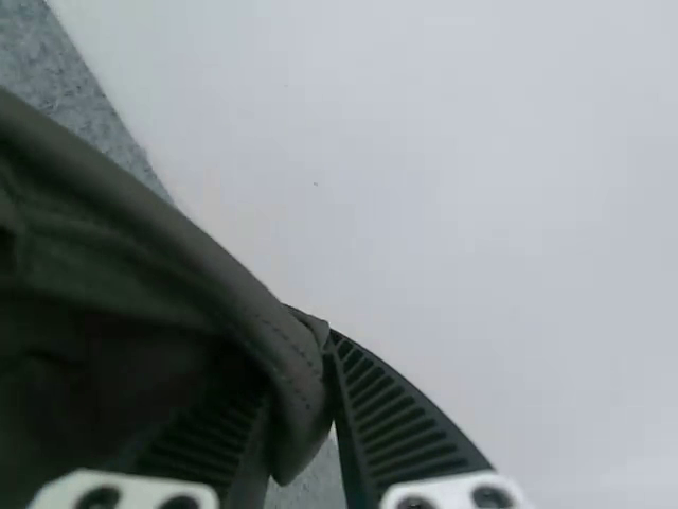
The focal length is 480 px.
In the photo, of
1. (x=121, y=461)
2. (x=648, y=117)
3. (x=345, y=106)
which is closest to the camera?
(x=121, y=461)

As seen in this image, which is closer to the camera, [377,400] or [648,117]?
[377,400]

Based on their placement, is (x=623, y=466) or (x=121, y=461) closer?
(x=121, y=461)

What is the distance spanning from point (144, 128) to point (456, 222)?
270mm

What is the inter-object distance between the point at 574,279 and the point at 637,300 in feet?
0.163

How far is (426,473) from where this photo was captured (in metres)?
0.083

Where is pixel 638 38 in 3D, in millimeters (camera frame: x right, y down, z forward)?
(170, -128, 281)

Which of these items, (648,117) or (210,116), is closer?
(648,117)

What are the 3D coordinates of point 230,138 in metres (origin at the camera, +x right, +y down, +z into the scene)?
(-0.100, -0.098, 0.403)

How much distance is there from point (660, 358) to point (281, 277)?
1.108ft

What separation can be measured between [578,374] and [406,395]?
0.387 m

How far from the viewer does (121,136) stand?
15.56 inches

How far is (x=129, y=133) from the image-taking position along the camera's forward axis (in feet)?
1.324

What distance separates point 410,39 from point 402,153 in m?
0.080

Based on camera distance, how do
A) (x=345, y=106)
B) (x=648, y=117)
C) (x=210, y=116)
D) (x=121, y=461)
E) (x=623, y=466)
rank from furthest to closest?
(x=623, y=466) → (x=210, y=116) → (x=345, y=106) → (x=648, y=117) → (x=121, y=461)

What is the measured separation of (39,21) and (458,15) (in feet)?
0.985

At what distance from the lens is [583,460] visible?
1.589ft

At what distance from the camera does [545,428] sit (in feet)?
1.568

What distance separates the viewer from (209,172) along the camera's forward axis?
0.424 m

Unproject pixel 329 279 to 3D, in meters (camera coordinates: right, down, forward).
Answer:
(-0.018, 0.023, 0.449)

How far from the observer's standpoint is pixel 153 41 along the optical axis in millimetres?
368

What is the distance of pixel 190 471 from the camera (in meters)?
0.081

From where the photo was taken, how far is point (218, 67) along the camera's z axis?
0.368 meters
